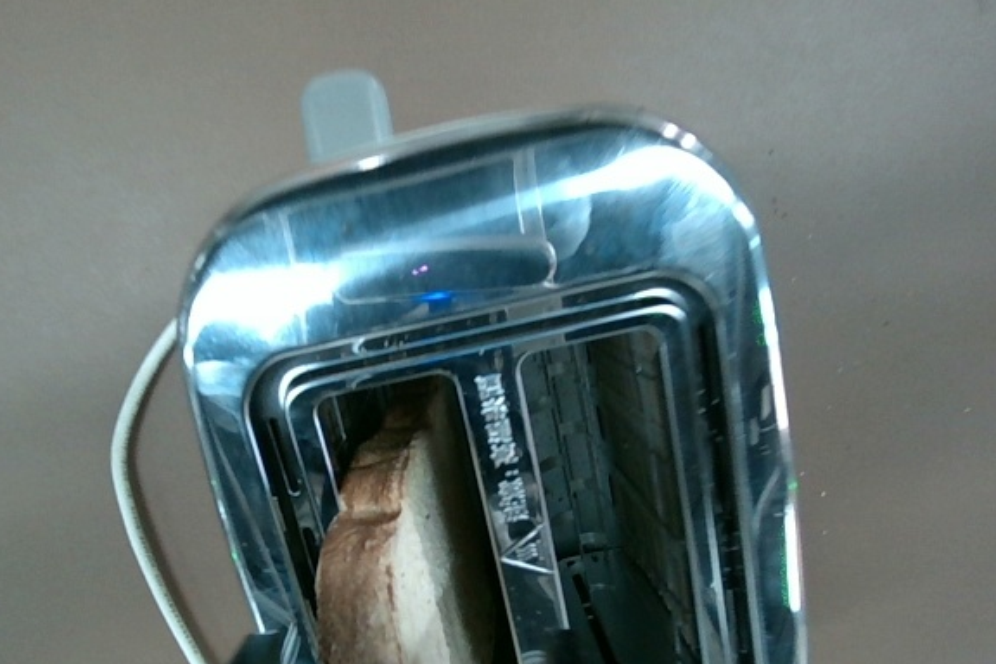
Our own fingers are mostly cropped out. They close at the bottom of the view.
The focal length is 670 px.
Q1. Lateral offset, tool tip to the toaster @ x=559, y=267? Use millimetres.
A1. Right 35 millimetres

